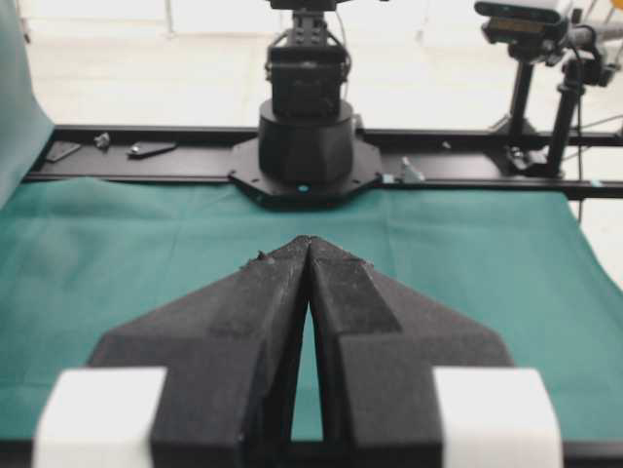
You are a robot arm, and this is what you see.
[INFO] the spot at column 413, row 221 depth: 66cm
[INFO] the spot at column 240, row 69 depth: 290cm
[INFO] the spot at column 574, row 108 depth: 76cm
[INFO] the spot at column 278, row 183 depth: 70cm
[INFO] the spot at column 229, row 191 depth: 70cm
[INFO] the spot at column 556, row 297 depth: 57cm
